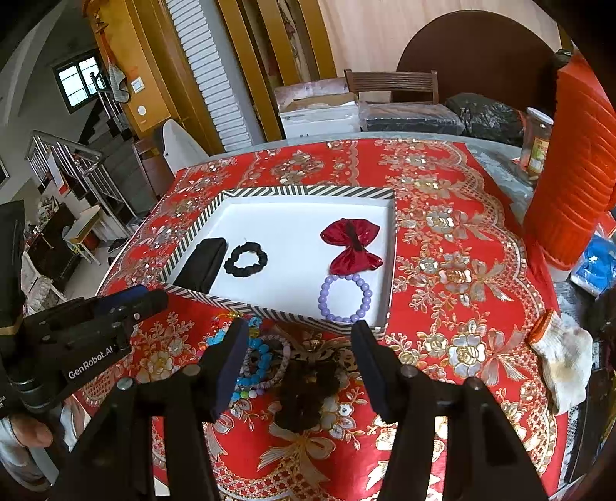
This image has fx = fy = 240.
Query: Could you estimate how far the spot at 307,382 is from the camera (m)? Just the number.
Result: 0.208
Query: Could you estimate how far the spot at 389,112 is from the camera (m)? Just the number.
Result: 0.600
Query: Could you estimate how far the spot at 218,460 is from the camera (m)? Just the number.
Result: 0.176
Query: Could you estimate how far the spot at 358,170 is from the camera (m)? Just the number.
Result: 0.449
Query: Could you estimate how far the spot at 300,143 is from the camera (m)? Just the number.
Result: 0.598
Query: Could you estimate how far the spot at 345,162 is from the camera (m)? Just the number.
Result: 0.485
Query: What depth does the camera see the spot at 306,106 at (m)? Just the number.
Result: 0.776
